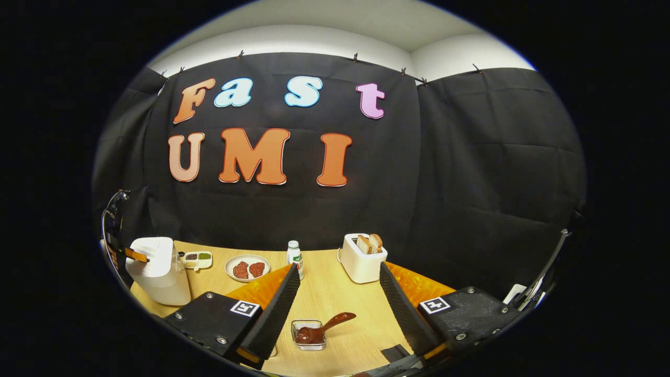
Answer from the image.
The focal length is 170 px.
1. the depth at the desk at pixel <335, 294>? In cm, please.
Approximately 51.2 centimeters
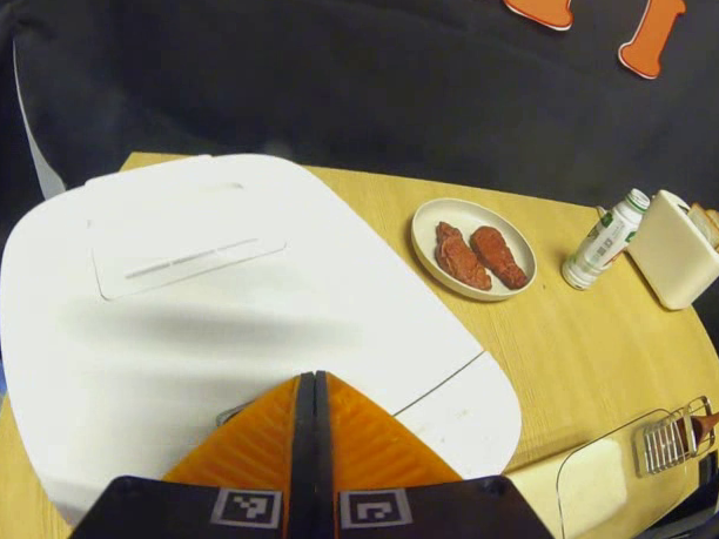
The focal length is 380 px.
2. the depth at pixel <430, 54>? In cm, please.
Approximately 51.5 centimeters
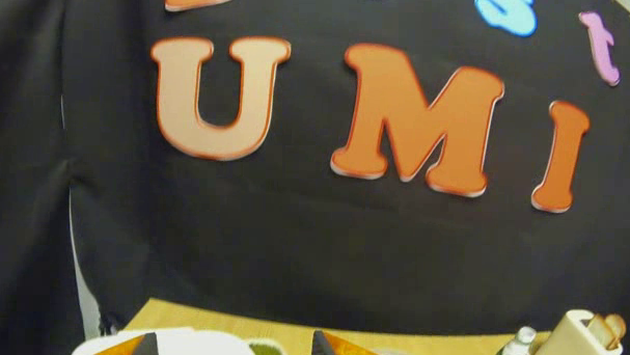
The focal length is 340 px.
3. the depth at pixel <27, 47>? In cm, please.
Approximately 51.5 centimeters
